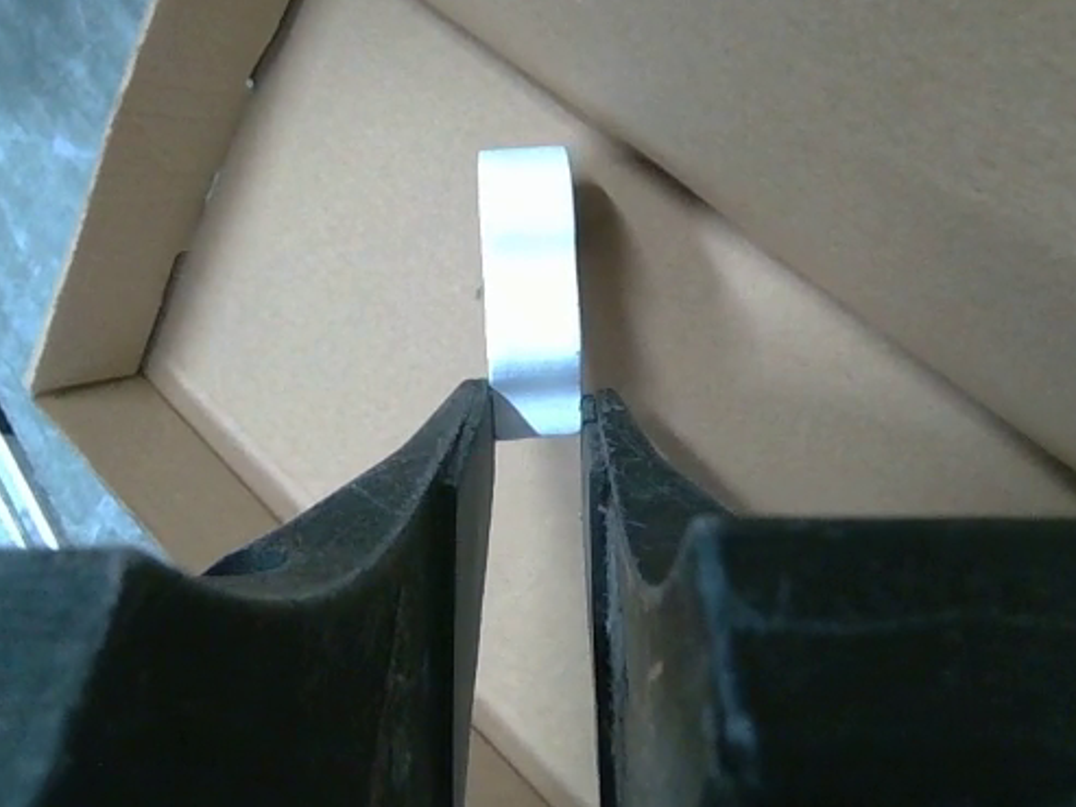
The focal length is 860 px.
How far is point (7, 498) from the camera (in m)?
0.294
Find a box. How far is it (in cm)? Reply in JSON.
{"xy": [265, 315], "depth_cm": 21.6}
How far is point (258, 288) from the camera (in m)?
0.215
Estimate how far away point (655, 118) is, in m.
0.123
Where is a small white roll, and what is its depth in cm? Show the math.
Position in the image: (522, 182)
Edge pixels: (524, 150), (538, 435)
Size in the image = √((538 - 524)² + (435 - 150)²) = 285 px
Actual size ≈ 4.8 cm
Depth = focal length × actual size / size in the image = 860 × 4.8 / 285 = 14.5 cm
